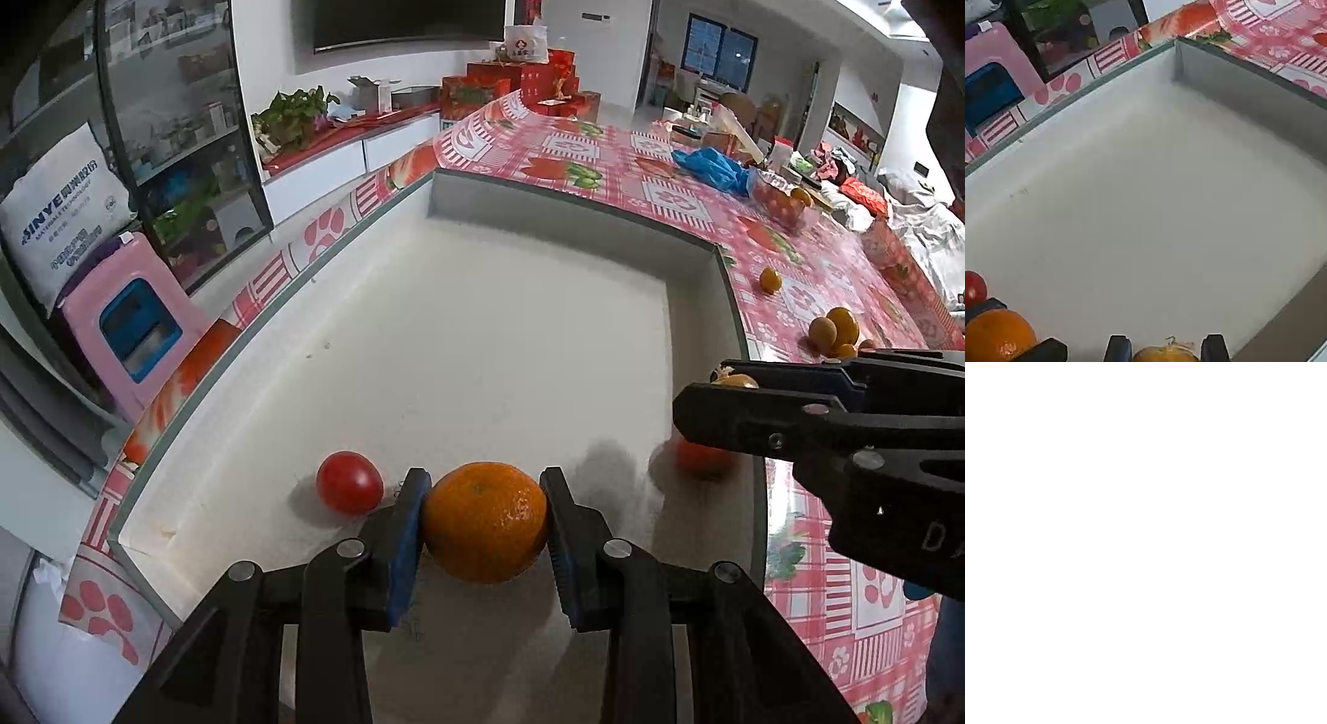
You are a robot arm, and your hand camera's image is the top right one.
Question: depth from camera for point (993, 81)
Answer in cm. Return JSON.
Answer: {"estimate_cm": 97.7}

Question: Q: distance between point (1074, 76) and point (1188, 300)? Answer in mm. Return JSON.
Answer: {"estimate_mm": 186}

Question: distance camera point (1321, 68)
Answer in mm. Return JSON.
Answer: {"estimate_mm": 280}

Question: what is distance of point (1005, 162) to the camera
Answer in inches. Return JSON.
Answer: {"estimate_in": 9.5}

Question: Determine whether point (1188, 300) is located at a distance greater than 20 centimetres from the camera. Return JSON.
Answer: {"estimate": false}

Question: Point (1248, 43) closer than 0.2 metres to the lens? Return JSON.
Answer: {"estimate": false}

